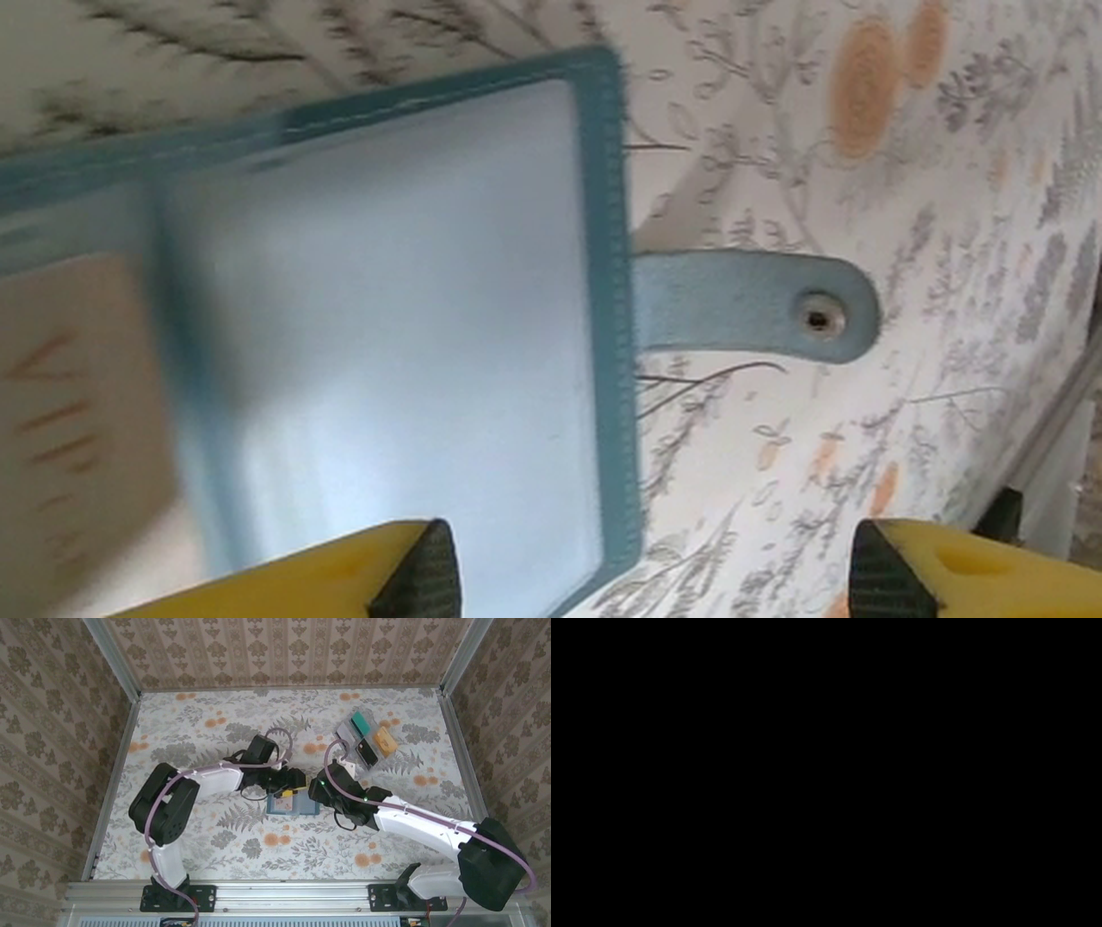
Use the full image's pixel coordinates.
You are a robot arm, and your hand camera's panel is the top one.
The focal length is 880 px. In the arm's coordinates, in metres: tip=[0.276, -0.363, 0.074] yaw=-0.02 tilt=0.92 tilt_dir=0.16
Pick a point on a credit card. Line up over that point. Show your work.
Credit card: pixel (44, 427)
Going straight down, the gripper lands at: (381, 423)
Error right in the image ≈ -0.040 m
Error up in the image ≈ 0.019 m
Image right, in the arm's axes = (cos(yaw), sin(yaw)) = (cos(-0.02), sin(-0.02)) = (1.000, -0.020)
Image up, in the arm's axes = (-sin(yaw), cos(yaw)) = (0.020, 1.000)
Move = error right * image right + error up * image up = -0.040 * (1.000, -0.020) + 0.019 * (0.020, 1.000) = (-0.040, 0.020) m
Goal = tip + move = (0.276, -0.363) + (-0.040, 0.020) = (0.236, -0.343) m
Length of the move = sqrt((-0.040)^2 + 0.020^2) = 0.045 m
Lined up already (within 0.02 m)? 0.045 >= 0.02, so no
